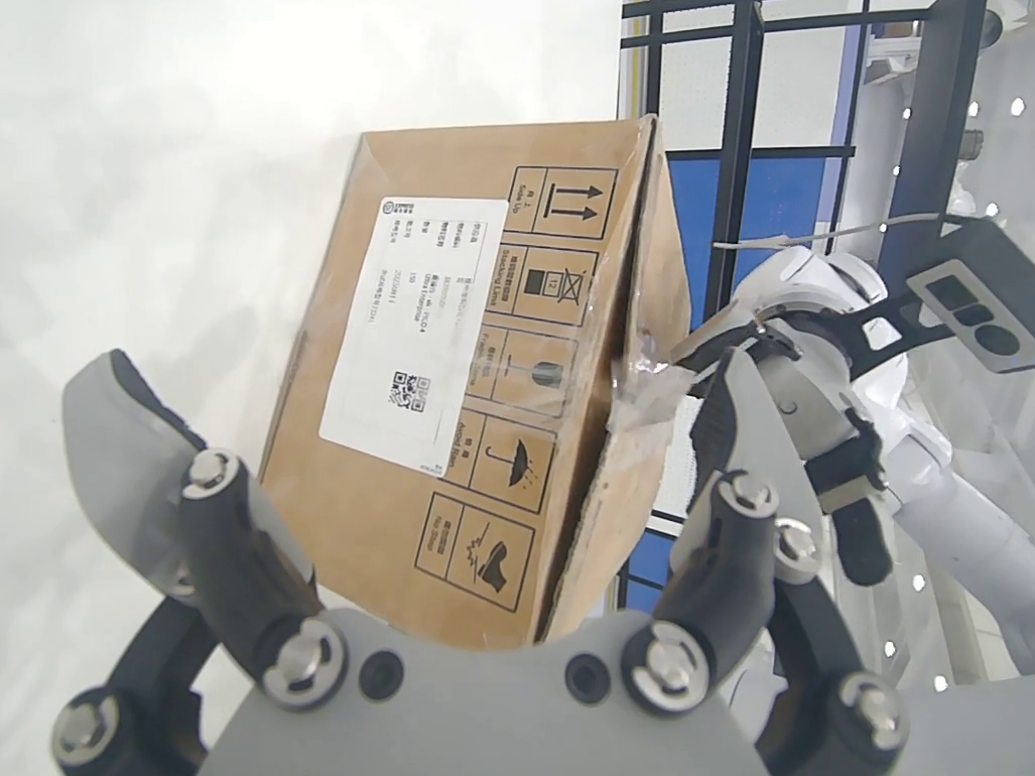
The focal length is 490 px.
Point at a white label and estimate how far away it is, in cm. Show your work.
Position in the image: (397, 388)
Edge pixels: (380, 457), (445, 198)
Span in pixels = sqrt((445 - 380)^2 + (457 - 198)^2) = 267 px
True span ≈ 12.6 cm
Distance from the camera = focal length * true span / span in pixels = 490 * 12.6 / 267 = 23.1 cm
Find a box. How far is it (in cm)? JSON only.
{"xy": [500, 295], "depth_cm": 21.0}
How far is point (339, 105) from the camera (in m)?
0.256
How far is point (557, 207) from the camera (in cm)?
20.7
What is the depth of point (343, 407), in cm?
23.4
